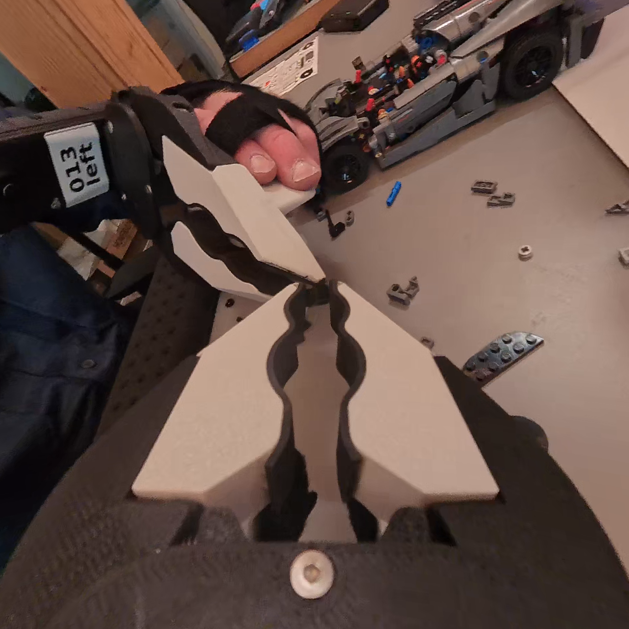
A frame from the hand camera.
Where along the depth axis is pixel (53, 255), counting from the camera? [millimetres] Use a full sentence. Answer: Pixel (53, 255) has a depth from the camera of 408 millimeters.
Estimate the distance between the camera and pixel (562, 491). [millimetres] Use a full sentence. Answer: The z-distance from the camera to pixel (562, 491) is 63 millimeters.
Find out if pixel (628, 415) is farther than 370 millimeters from the camera
Write 1 for yes and 0 for no. Answer: 0
Give me the direct distance from pixel (353, 299) to pixel (562, 491). [millimetres] Use a full sentence. Answer: Pixel (353, 299) and pixel (562, 491) sit about 72 millimeters from each other.
Range to pixel (625, 543)? [millimetres] Use a full sentence. Answer: The depth of pixel (625, 543) is 136 millimeters.
